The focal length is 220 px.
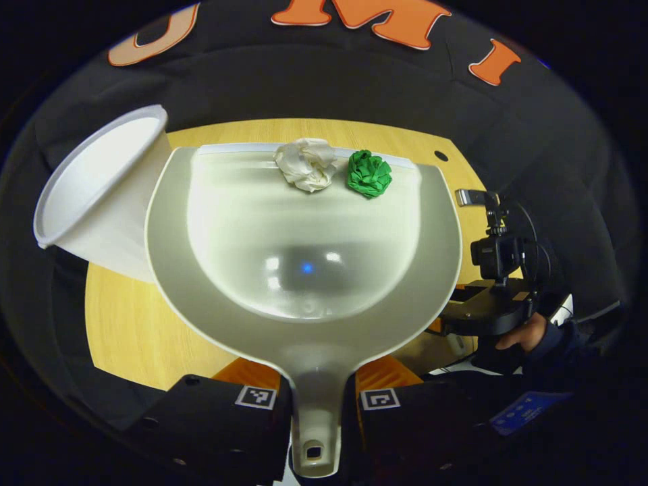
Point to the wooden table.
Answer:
(120,331)

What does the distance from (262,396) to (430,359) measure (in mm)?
379

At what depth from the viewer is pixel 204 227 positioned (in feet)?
0.484

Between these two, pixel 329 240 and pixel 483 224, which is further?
pixel 483 224

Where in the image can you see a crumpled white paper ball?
(307, 164)

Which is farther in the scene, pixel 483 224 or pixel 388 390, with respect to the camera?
pixel 483 224

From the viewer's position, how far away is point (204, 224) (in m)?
0.148

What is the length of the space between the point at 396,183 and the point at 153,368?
490mm

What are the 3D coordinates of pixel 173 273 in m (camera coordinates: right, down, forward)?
(-0.092, 0.021, 0.107)

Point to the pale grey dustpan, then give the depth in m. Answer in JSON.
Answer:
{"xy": [302, 270], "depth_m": 0.157}

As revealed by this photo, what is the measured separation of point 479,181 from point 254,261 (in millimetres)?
807

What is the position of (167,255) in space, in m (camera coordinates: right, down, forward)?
(-0.099, 0.008, 0.110)

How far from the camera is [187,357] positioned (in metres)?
0.256

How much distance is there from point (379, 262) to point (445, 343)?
329 mm

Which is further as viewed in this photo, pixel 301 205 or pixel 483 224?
pixel 483 224

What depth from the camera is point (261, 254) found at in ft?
0.510

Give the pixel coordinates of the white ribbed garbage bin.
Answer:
[100,182]

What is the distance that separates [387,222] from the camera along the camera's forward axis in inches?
6.91

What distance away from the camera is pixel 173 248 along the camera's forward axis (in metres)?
0.119

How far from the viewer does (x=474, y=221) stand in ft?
1.647

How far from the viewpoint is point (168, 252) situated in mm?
112
